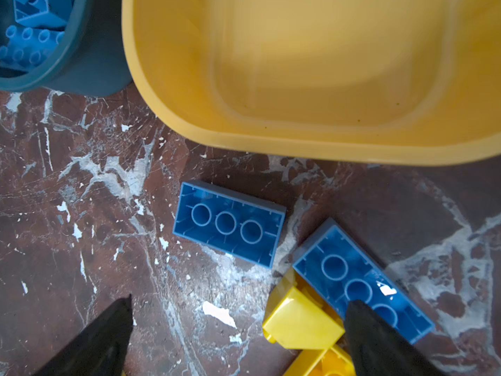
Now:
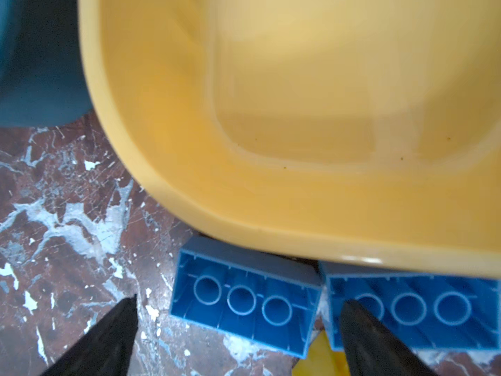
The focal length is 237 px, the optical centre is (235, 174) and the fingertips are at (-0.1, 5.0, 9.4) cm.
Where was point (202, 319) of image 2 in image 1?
[197, 237]
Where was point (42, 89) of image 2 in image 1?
[96, 63]
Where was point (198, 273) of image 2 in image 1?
[195, 202]
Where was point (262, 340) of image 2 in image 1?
[239, 254]
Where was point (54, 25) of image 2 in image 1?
[106, 20]
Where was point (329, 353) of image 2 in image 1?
[294, 276]
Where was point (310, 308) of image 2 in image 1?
[276, 231]
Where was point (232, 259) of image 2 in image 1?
[220, 191]
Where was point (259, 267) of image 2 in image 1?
[238, 198]
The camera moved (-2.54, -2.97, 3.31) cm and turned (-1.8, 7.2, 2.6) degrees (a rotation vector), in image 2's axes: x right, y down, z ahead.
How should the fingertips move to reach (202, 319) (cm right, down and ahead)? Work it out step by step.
In image 1: (197, 237)
Lens distortion: small
With the camera's turn undone = (197, 237) rotated by (1.8, -7.2, -2.6) degrees = (169, 233)
Disparity in y = 233 - 319 = -86 px
Pixels from centre = 233 - 174 = 59 px
Depth = (focal length * move down - pixels from centre * move ahead) / disparity = (237 * (-2.97) - 59 * 3.31) / (-86) = (-703.89 - 195.29) / (-86) = -899.18 / (-86) = 10.5 cm
Right of the camera: about -1.4 cm
Down from the camera: about 6.0 cm
Offset = (right, down, depth) - fingertips = (-1.4, 6.0, 10.5) - (-0.1, 5.0, 9.4) = (-1.3, 1.0, 1.1) cm
Is that point where the fingertips would close? maybe
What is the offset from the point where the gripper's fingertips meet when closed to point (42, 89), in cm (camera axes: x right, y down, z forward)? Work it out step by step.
In image 1: (96, 63)
Lens distortion: small, but non-square pixels can throw off triangulation
Estimated depth: about 8.4 cm
Right of the camera: about -6.8 cm
Down from the camera: about -2.8 cm
Offset = (right, down, depth) - fingertips = (-6.8, -2.8, 8.4) - (-0.1, 5.0, 9.4) = (-6.7, -7.8, -1.0) cm
Is that point where the fingertips would close? no
